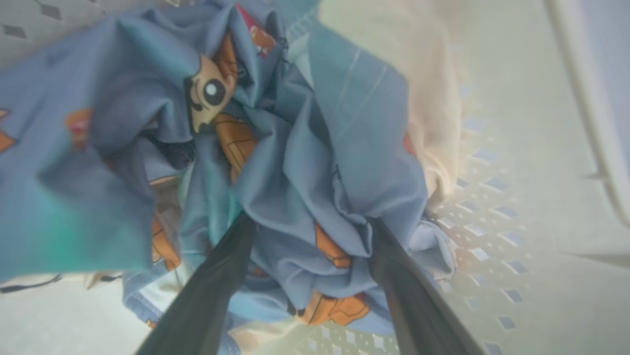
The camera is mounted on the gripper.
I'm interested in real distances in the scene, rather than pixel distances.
**Question:** What is the direct line distance between the spot at (65, 339) and the spot at (90, 298)?
**Answer:** about 1.0 inches

**Question:** Can you tell how far the spot at (90, 298) is from the camera?
**Answer:** about 5.5 inches

**Question:** Range to the spot at (120, 340)?
**Answer:** about 5.7 inches

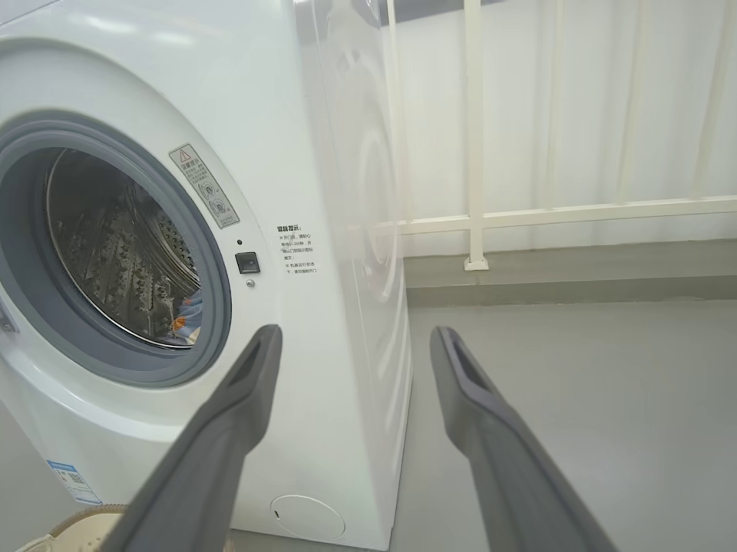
**Question:** What is the direct line distance between the spot at (673, 482) and the white railing seen at (584, 212)?
**Answer:** about 26.9 inches

**Question:** Can you tell how far the white railing seen at (584, 212) is from the camera?
**Answer:** about 40.7 inches

**Question:** Range to the spot at (546, 399)?
**Answer:** about 29.6 inches

